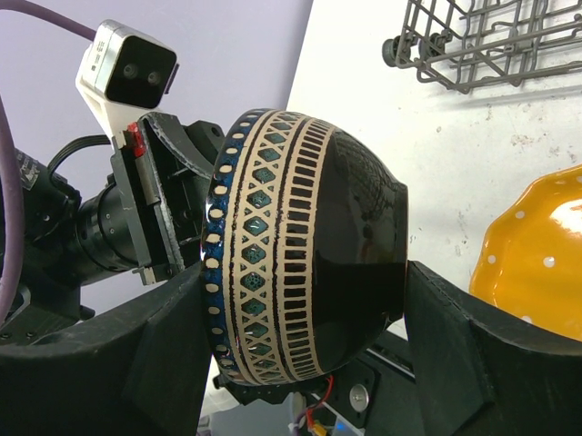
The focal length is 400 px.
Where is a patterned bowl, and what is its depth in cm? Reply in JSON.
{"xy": [305, 233], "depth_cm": 11.3}
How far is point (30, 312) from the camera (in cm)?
25.1
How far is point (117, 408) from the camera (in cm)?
6.7
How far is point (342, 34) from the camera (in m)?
0.65
